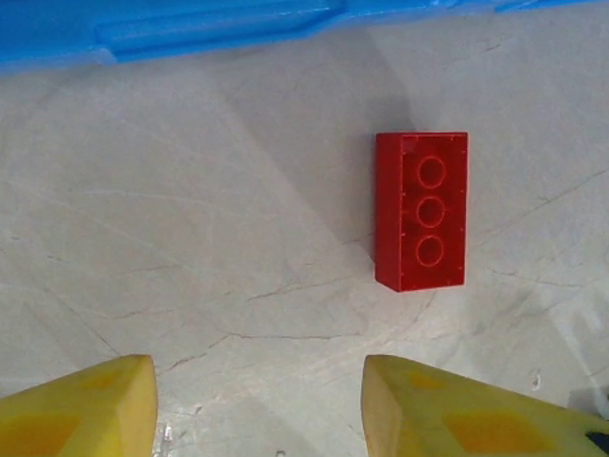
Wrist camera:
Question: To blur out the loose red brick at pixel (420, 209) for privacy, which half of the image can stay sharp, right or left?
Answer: left

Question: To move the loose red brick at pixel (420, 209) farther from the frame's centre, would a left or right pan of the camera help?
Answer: left

